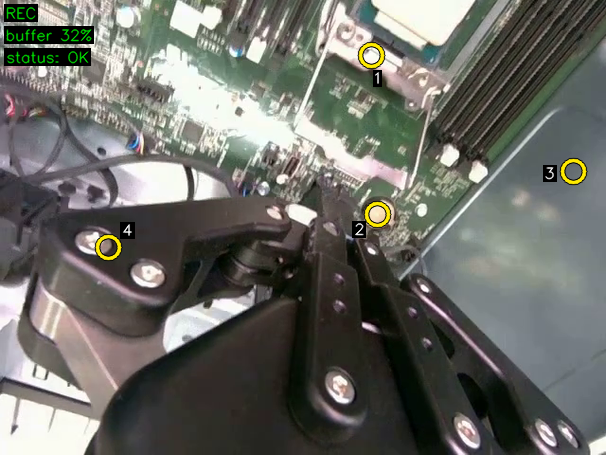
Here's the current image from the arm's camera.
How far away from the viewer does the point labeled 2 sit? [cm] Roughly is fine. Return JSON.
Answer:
{"value_cm": 24}
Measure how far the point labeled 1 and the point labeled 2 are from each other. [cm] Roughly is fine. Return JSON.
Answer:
{"value_cm": 9}
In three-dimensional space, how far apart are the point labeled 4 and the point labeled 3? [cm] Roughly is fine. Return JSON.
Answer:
{"value_cm": 19}
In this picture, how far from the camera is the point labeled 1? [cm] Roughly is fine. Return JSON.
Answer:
{"value_cm": 18}
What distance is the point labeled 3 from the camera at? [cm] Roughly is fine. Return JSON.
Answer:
{"value_cm": 17}
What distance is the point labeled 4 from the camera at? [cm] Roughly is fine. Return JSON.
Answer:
{"value_cm": 7}
